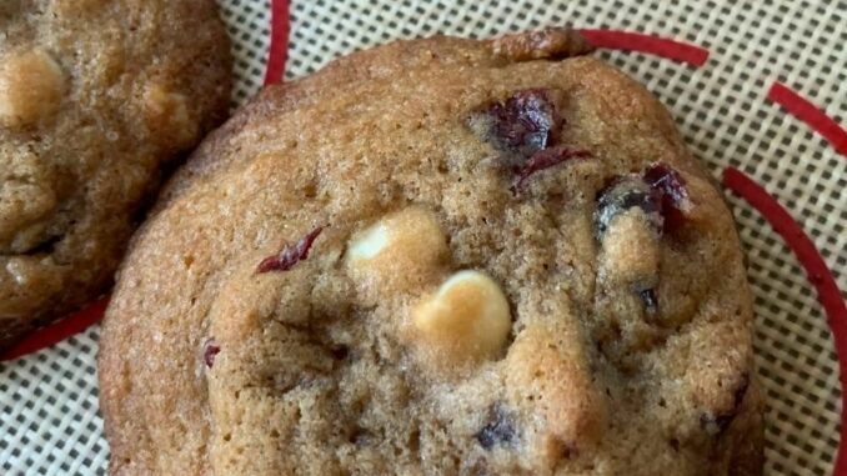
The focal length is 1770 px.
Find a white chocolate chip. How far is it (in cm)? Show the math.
Position in the image: (397, 252)
Endpoints: (352, 276), (440, 229)
Apparent span = sqrt((440 - 352)^2 + (276 - 229)^2) = 100 px
True span: about 1.0 cm
Distance from the camera = focal length * true span / apparent span = 1770 * 1.0 / 100 = 17.7 cm
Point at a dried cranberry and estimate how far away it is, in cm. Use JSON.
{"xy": [525, 121], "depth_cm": 19.1}
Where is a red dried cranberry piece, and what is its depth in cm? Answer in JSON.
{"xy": [546, 163], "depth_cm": 18.7}
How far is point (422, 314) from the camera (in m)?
0.178
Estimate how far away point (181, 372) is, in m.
0.188
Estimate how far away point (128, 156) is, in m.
0.206
